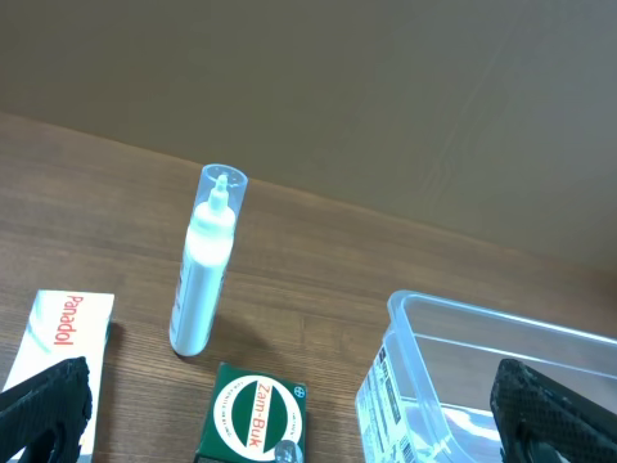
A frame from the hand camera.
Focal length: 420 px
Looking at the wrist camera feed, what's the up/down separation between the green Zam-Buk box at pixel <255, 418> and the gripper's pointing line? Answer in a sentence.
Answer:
According to the wrist camera, the green Zam-Buk box sits relative to the claw's center line at 13.8 centimeters down.
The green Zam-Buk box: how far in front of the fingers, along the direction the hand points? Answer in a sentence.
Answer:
Only counting the approach direction, the green Zam-Buk box is forward of the fingertip plane by 10.5 centimeters.
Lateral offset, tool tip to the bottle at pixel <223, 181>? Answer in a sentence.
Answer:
Measured sideways from the fingers, the position of the bottle at pixel <223, 181> is 4.3 centimeters to the left.
